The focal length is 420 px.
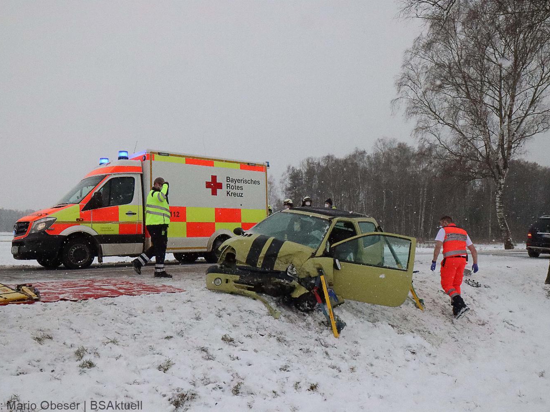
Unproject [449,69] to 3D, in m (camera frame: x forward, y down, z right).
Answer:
(21.09, -6.90, 8.80)

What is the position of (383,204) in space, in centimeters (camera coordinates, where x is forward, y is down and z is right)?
(4490, -11, 1174)

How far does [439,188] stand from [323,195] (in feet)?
44.0

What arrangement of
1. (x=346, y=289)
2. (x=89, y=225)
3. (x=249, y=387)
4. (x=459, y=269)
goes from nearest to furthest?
(x=249, y=387), (x=346, y=289), (x=459, y=269), (x=89, y=225)

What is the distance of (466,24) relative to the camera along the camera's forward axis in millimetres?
11523

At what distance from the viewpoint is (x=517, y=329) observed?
7.39 m

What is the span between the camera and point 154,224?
730cm

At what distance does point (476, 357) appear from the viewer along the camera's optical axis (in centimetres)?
599

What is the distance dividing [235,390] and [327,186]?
47.0 metres

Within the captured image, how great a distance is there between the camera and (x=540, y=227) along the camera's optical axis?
15724mm

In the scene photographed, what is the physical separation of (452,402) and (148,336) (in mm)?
3288

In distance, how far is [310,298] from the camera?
17.7 ft

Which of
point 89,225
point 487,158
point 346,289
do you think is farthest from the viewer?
point 487,158

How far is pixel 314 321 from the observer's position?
5.41 m

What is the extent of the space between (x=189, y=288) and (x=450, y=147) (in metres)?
20.7

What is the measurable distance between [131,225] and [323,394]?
23.1 feet

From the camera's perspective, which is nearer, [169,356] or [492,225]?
[169,356]

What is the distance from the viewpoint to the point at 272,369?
4125mm

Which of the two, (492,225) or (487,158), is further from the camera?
(492,225)

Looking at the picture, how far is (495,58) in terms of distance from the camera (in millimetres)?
20345

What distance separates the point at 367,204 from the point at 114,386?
46376 mm

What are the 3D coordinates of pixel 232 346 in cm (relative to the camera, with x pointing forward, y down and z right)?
(434, 146, -44)

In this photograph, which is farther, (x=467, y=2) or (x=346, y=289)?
(x=467, y=2)
